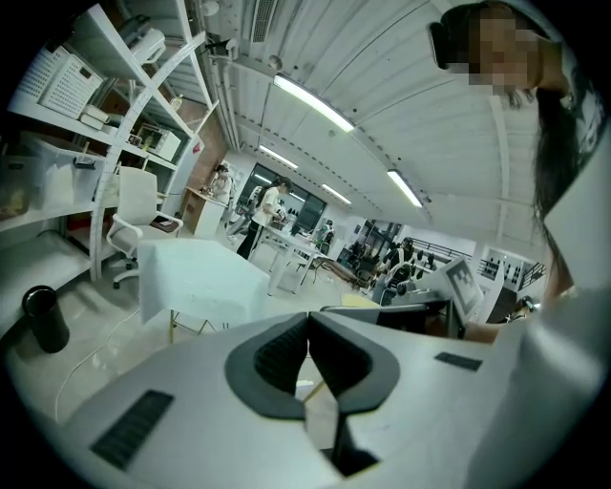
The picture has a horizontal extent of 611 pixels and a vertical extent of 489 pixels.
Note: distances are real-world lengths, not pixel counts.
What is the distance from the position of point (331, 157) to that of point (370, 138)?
1.32 metres

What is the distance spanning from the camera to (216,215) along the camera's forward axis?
2.56 metres

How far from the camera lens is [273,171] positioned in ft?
14.69

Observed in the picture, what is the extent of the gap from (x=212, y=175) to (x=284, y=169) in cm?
236.6

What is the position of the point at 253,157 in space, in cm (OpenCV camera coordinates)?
(-175.9, -290.6, 428.2)

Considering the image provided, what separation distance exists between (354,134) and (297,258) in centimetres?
215.7

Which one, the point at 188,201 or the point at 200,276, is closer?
the point at 200,276

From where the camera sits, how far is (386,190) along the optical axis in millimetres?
3365

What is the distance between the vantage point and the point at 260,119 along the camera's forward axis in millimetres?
2702

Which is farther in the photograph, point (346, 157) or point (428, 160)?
point (346, 157)

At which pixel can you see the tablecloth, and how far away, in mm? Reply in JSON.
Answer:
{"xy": [201, 278], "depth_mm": 466}

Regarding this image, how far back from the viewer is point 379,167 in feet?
8.69

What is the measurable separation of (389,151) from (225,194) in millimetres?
3401

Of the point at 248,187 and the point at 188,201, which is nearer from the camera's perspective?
the point at 188,201

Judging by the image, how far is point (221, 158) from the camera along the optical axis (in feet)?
12.96

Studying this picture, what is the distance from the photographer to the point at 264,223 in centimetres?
194.6

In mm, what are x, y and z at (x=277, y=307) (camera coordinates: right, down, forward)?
(-359, 814, 1720)

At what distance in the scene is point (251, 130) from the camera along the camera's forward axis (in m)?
2.95
